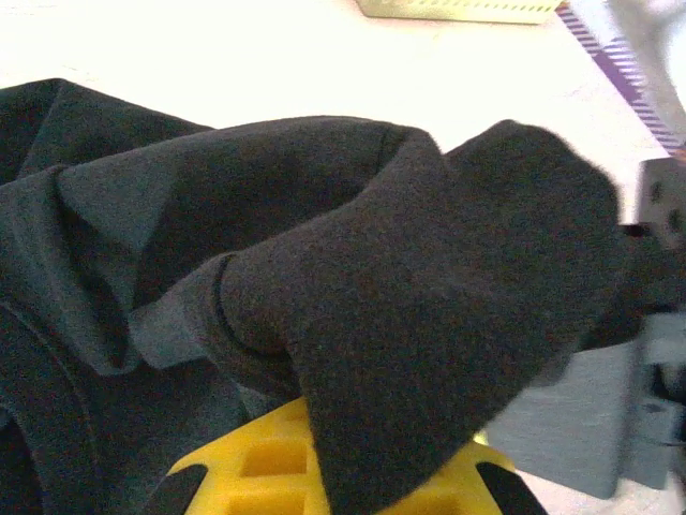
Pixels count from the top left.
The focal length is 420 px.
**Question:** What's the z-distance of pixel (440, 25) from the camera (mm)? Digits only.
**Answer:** 453

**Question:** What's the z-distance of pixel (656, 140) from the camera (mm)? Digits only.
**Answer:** 506

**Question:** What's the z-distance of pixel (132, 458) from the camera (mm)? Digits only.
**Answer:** 177

